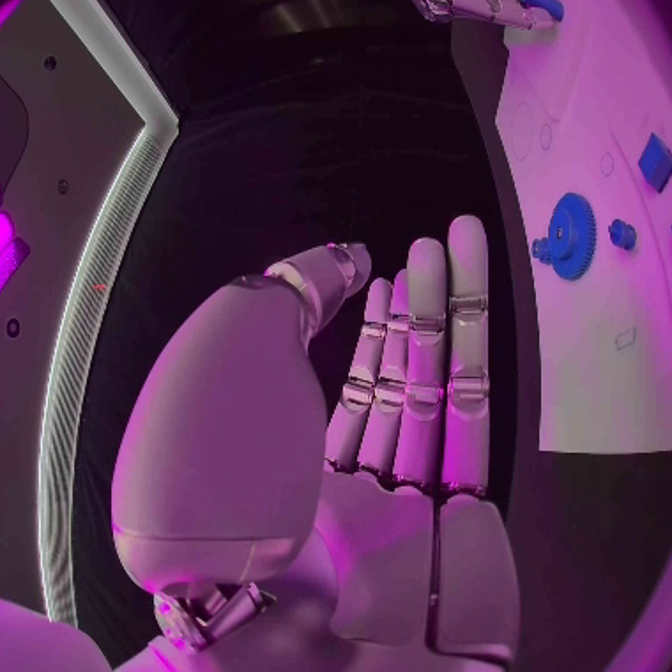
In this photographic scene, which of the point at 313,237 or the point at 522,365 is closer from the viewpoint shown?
the point at 522,365

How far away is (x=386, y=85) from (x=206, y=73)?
102.5cm

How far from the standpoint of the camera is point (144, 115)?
0.913m

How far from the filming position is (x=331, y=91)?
0.931 metres

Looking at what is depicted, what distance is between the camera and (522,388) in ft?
0.881

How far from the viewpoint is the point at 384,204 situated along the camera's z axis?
765mm

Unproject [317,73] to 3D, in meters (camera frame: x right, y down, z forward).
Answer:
(-0.062, -1.093, 0.974)

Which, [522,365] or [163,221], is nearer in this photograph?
[522,365]

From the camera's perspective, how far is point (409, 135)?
815 millimetres

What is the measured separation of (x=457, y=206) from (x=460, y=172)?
135 millimetres

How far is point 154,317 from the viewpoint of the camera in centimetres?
82.3

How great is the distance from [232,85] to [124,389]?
4.733ft

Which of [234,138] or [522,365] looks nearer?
[522,365]

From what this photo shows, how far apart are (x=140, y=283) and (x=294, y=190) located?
79.3 cm

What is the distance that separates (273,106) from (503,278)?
117.8 centimetres

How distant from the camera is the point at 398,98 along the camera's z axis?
86.4cm

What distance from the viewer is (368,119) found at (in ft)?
2.822

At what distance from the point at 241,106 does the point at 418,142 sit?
3.107 ft

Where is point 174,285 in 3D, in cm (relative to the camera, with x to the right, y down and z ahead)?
(-65.6, -16.6, 83.8)

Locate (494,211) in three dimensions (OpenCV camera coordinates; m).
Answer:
(0.551, -0.334, 0.699)

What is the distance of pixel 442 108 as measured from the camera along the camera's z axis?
2.697ft
